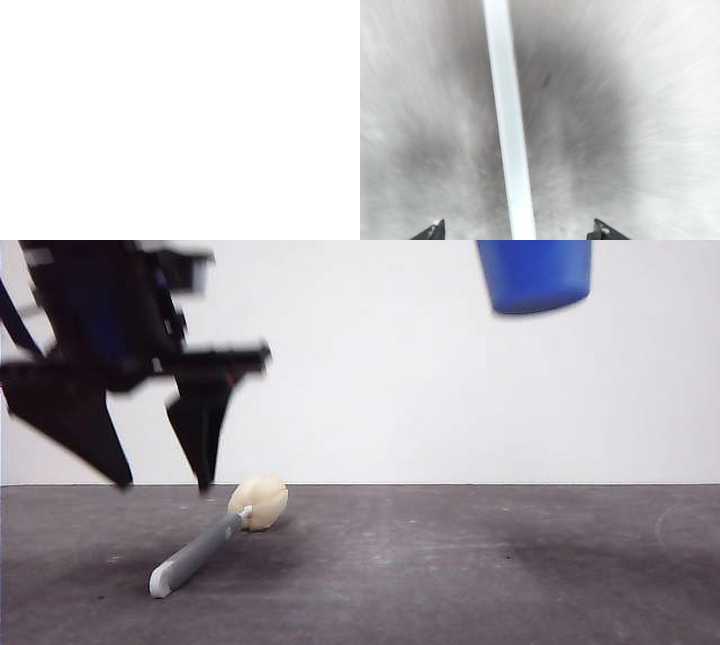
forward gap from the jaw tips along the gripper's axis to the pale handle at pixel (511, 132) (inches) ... 3.1
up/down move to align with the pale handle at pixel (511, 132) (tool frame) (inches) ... up by 0.7
